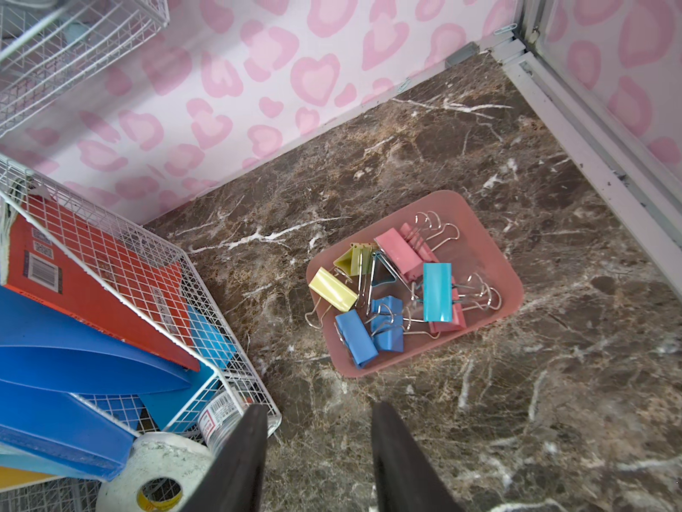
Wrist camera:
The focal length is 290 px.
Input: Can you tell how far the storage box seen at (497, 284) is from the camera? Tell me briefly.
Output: Close to 0.29 m.
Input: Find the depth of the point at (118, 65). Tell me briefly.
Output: 0.34 m.
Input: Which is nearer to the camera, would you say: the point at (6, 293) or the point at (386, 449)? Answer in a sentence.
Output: It looks like the point at (386, 449) is nearer.
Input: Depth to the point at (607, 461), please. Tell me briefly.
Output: Maybe 0.24 m.
